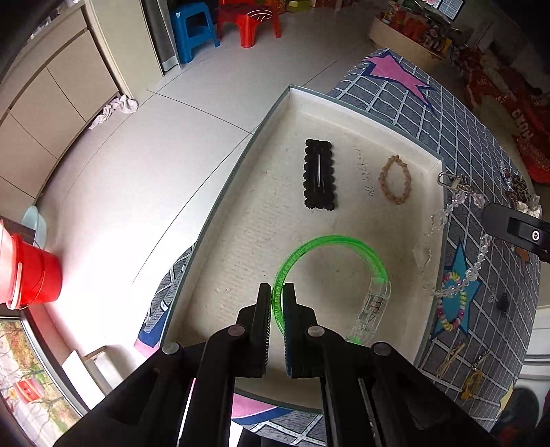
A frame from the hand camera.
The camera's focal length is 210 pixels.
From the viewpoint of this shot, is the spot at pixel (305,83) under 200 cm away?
Yes
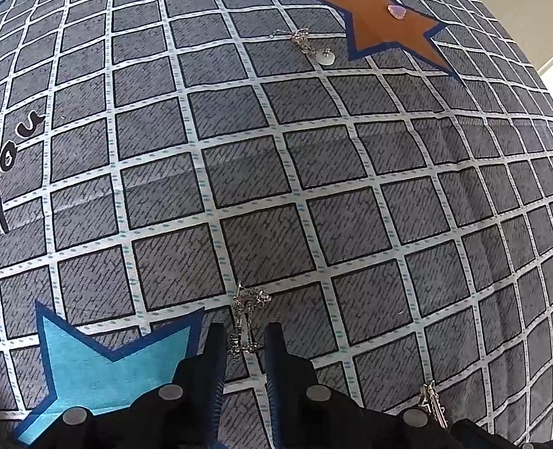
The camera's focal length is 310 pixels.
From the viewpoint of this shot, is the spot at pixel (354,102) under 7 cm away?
No
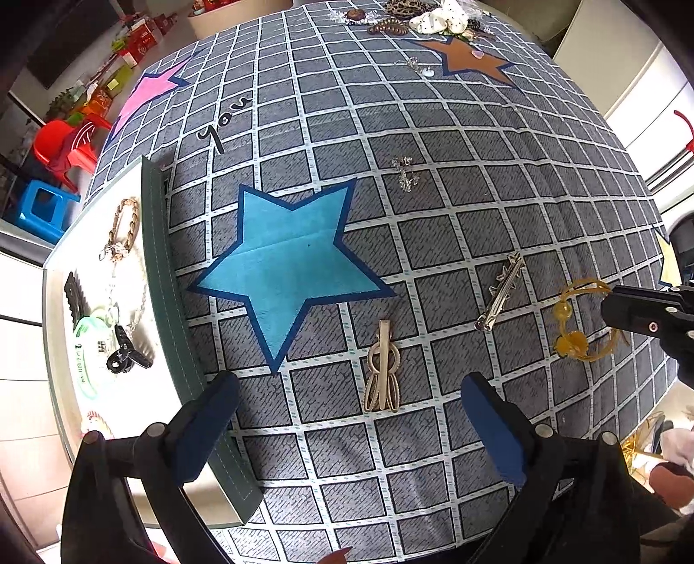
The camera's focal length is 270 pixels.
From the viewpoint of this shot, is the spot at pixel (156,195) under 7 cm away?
No
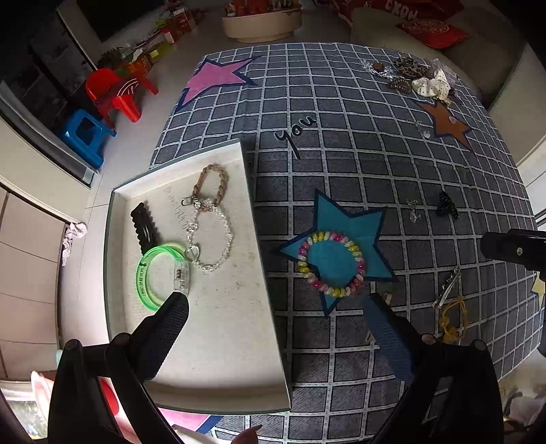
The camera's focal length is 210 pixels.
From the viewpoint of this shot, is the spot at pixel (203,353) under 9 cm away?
No
